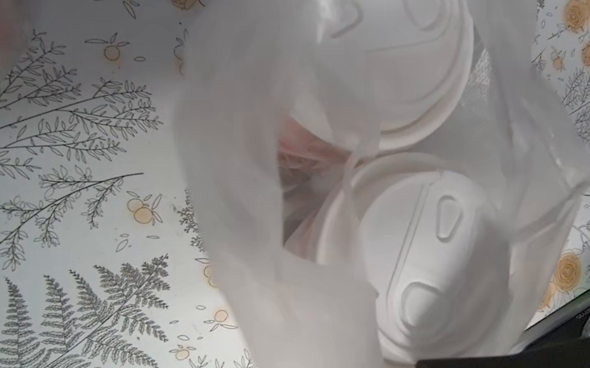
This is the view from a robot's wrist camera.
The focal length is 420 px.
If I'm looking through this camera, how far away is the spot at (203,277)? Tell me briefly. About 0.314 meters.
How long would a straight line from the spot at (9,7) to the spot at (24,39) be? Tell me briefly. Just about 0.016 meters.
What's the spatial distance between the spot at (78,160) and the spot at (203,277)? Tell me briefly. roughly 0.098 meters
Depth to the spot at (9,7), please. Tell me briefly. That's 0.302 meters.
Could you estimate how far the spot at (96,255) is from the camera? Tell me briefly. Depth: 0.302 meters.
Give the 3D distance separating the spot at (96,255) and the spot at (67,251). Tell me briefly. Somewhere around 0.015 meters.
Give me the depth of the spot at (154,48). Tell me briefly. That's 0.317 meters.
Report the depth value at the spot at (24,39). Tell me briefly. Depth: 0.303 meters.
